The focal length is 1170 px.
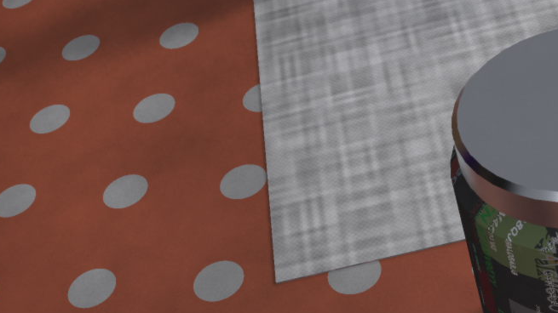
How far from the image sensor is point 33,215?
555 millimetres

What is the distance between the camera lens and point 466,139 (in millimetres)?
344

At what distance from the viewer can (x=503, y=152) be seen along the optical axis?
1.104 feet

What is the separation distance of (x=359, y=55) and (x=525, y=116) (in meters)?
0.236

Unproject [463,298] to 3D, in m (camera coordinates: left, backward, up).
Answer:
(-0.071, -0.449, -0.055)

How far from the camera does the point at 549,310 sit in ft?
1.149

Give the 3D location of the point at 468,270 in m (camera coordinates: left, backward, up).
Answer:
(-0.075, -0.459, -0.045)

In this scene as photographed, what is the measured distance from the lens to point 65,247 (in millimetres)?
532

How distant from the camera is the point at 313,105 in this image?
21.93 inches

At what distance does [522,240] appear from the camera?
33.5cm

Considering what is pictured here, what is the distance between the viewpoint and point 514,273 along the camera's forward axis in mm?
348

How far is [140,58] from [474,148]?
31.8cm

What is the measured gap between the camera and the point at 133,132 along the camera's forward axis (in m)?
0.581

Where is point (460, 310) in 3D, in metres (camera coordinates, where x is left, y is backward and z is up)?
(-0.069, -0.445, -0.059)
